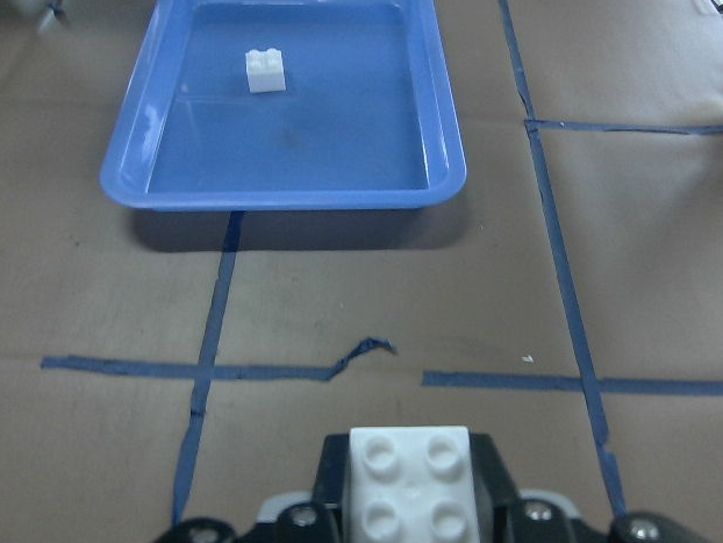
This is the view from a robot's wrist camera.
Prompt: Which lies at a shorter distance from the camera: the spot at [475, 290] or the spot at [629, 469]? Answer in JSON.
Response: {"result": "spot at [629, 469]"}

Prompt: So how far away from us is the spot at [660, 350] in this picture in centimeters? Answer in JSON.
Response: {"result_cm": 34.7}

Prompt: Distance, the spot at [233, 490] to the spot at [322, 434] in centimeters? Answer in JSON.
Response: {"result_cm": 5.7}

Prompt: what depth is the spot at [292, 373] at
Report lengths in centimeters. Answer in JSON.
Response: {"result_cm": 33.4}

Prompt: What is the depth value of the spot at [233, 490] in centimeters? Answer in JSON.
Response: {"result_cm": 29.5}

